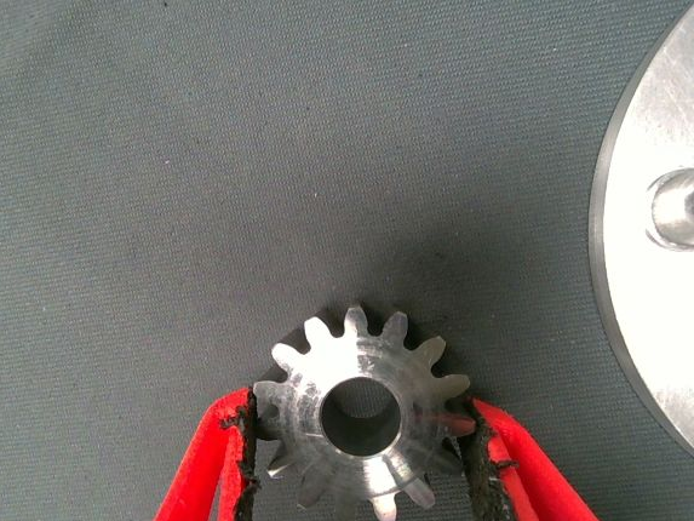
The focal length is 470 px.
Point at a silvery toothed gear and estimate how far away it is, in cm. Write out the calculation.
Pixel: (361, 459)
Opposite edges: (265, 433), (443, 403)
Apparent span = √((443 − 265)² + (433 − 403)²) = 181 px
Real span ≈ 3.5 cm
Depth = focal length × real span / apparent span = 470 × 3.5 / 181 = 9.1 cm
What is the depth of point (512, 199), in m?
0.106
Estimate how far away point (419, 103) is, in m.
0.107
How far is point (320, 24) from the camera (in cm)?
10.8
